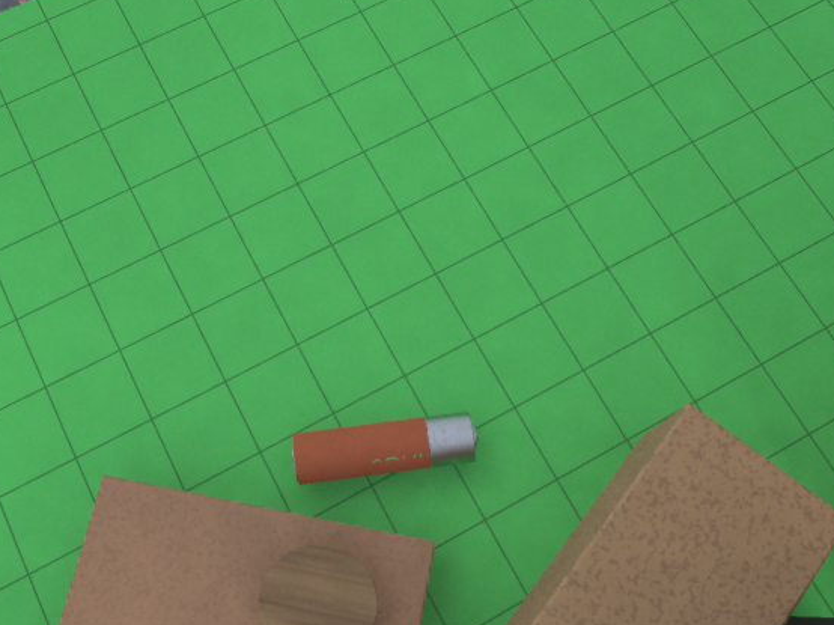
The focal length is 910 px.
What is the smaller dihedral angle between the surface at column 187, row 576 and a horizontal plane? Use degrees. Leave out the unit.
0
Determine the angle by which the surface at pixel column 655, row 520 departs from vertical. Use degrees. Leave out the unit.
90
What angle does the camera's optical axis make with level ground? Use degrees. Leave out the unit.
72
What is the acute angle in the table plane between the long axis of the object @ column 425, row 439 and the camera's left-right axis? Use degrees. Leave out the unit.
8
